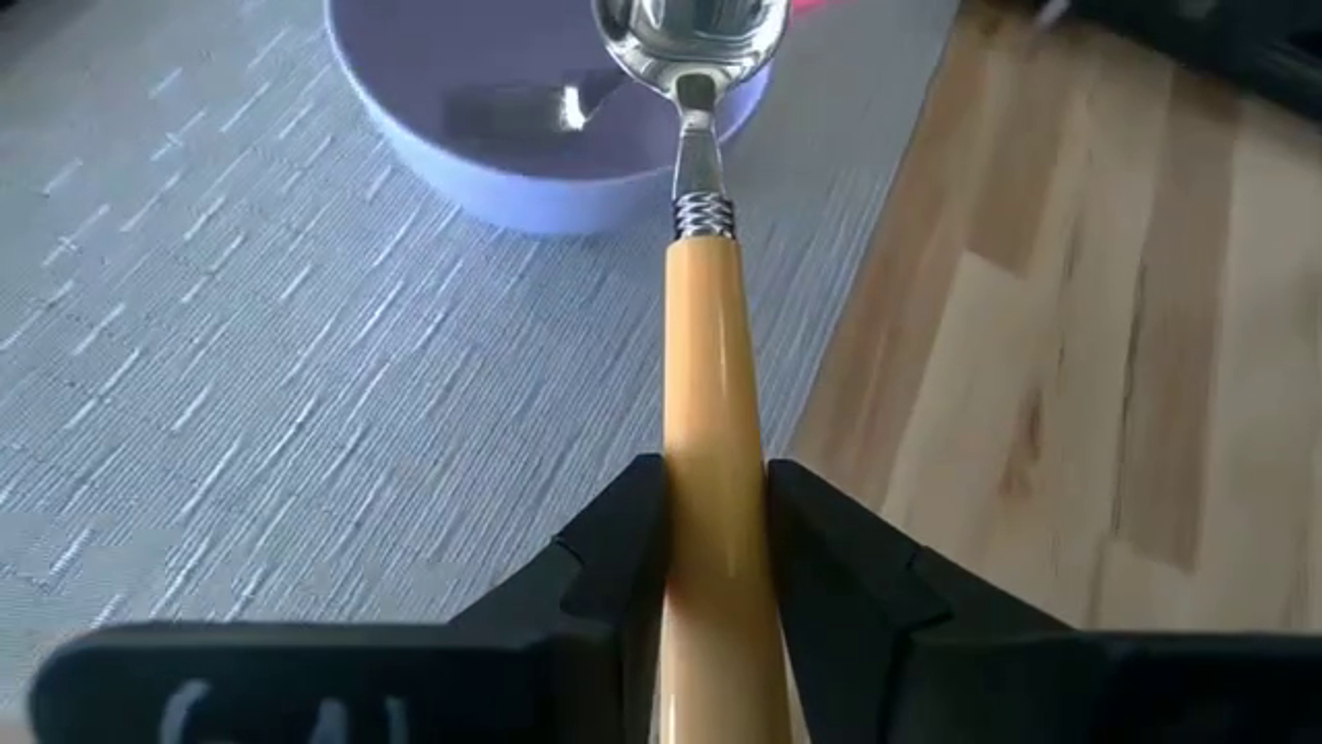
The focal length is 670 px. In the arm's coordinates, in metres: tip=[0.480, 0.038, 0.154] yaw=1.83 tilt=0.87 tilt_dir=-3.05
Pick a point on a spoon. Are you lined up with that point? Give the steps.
Spoon: at (703, 311)
Where the gripper would land if lowered vertically: (727, 494)
Offset right in the image ≈ -0.007 m
Offset up in the image ≈ 0.025 m
Image right, in the arm's axes = (cos(yaw), sin(yaw)) = (cos(1.83), sin(1.83)) = (-0.256, 0.967)
Image up, in the arm's axes = (-sin(yaw), cos(yaw)) = (-0.967, -0.256)
Move = offset right × image right + offset up × image up = -0.007 × (-0.256, 0.967) + 0.025 × (-0.967, -0.256) = (-0.022, -0.013) m
Goal = tip + move = (0.480, 0.038) + (-0.022, -0.013) = (0.458, 0.025) m
Distance to move = √((-0.022)² + (-0.013)²) = 0.026 m
Lined up (within 0.02 m)? 0.026 ≥ 0.02, so no
